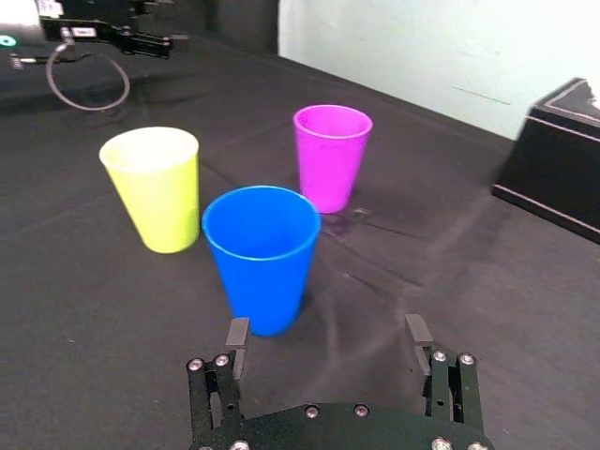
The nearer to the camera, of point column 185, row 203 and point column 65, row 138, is point column 185, row 203.
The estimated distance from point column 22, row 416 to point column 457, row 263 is 0.30 meters.
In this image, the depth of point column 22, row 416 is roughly 0.19 meters.
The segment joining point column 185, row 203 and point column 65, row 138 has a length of 0.26 meters.
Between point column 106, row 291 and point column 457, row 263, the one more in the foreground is point column 106, row 291.
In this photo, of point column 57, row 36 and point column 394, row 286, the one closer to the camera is point column 394, row 286.
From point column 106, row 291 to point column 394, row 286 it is 0.21 meters.
